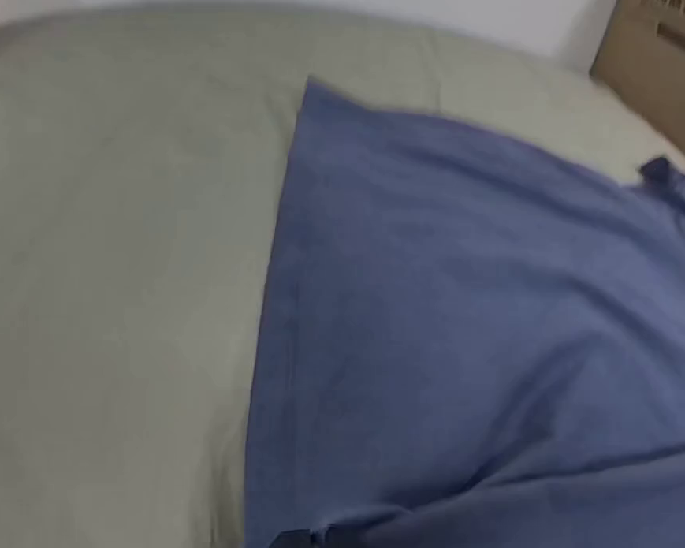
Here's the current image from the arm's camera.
For this image, determine the depth of the spot at pixel column 389, row 91.
A: 50 cm
B: 92 cm
A
For this image, determine the depth of the spot at pixel column 298, row 505.
A: 32 cm
B: 16 cm
B
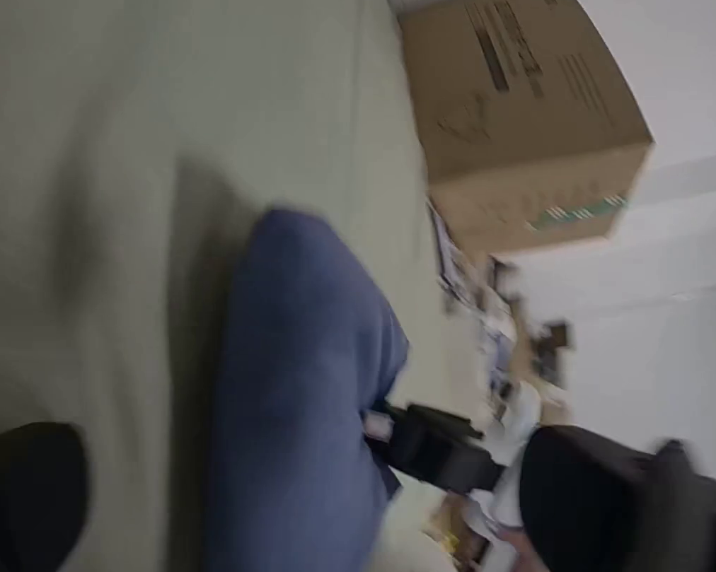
For this image, determine the depth of the spot at pixel column 577, row 317.
A: 175 cm
B: 111 cm
C: 70 cm
D: 277 cm
D
For this image, determine the depth of the spot at pixel column 88, row 29.
A: 10 cm
B: 19 cm
C: 5 cm
A
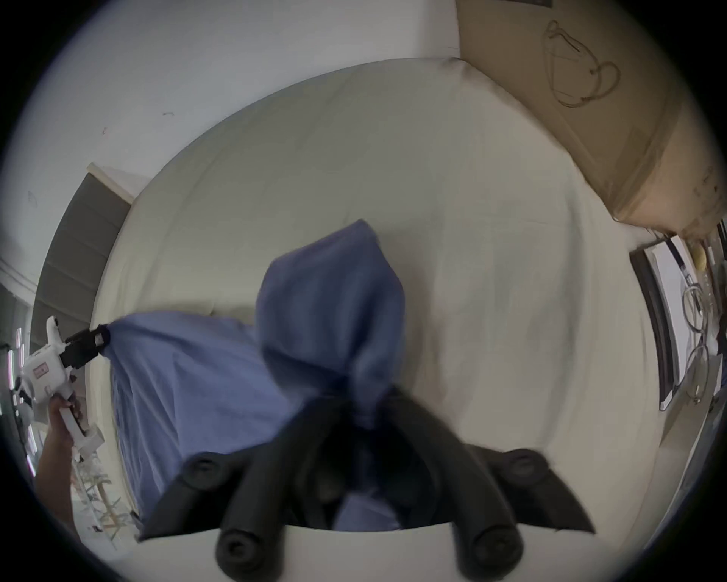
For this image, determine the depth of the spot at pixel column 421, row 145.
A: 55 cm
B: 31 cm
C: 17 cm
D: 9 cm
C
For this image, determine the depth of the spot at pixel column 238, row 226.
A: 4 cm
B: 19 cm
C: 41 cm
D: 9 cm
B
